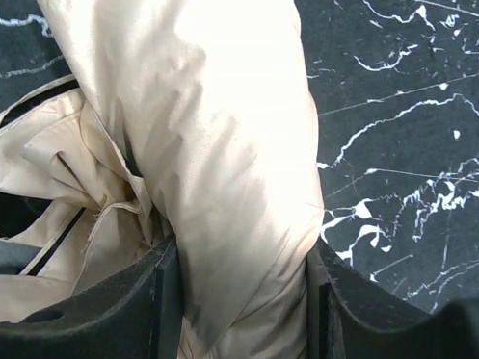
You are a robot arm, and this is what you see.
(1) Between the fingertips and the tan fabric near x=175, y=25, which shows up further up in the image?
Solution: the tan fabric near x=175, y=25
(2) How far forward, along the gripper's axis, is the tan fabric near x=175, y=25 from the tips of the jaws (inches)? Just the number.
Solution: 0.9
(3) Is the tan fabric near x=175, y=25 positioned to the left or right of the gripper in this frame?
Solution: left
